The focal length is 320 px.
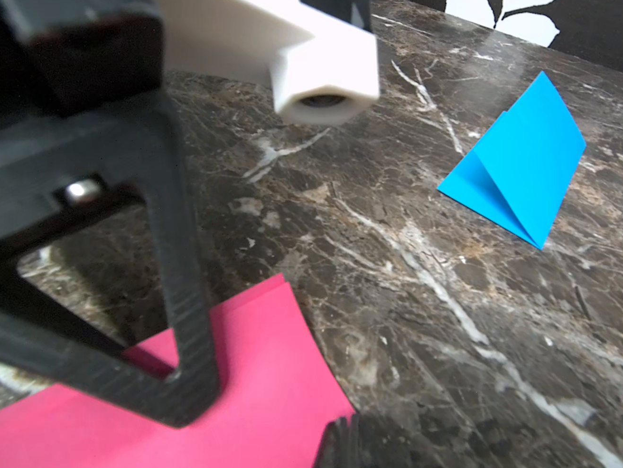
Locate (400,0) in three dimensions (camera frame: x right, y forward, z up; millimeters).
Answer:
(113, 398, 268)

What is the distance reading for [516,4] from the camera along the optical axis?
0.358m

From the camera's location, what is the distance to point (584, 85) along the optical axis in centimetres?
27.5

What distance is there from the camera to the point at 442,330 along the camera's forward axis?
0.401 feet

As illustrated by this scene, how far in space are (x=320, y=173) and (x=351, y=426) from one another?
12.5cm

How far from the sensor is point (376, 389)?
10.8 centimetres

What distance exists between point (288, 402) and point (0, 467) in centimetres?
7.2

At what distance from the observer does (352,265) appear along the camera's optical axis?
142 millimetres

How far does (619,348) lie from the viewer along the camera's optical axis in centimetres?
11.8

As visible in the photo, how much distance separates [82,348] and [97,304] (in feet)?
0.197

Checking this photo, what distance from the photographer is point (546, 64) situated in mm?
300

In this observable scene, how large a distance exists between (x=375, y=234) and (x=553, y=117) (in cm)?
14.6

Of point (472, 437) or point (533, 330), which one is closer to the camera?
point (472, 437)

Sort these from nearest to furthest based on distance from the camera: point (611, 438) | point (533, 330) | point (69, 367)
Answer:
point (69, 367) → point (611, 438) → point (533, 330)

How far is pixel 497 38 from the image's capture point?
337 millimetres

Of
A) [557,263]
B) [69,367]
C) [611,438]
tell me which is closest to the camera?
[69,367]

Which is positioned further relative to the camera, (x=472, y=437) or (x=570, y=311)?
(x=570, y=311)

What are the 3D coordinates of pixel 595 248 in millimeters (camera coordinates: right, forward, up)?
(149, 152, -7)

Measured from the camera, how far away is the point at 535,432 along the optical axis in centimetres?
9.8

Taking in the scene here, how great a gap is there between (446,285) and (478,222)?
0.153 ft

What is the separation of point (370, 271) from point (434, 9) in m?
0.384

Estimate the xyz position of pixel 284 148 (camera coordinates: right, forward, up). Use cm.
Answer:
(-1.5, 19.6, 4.7)
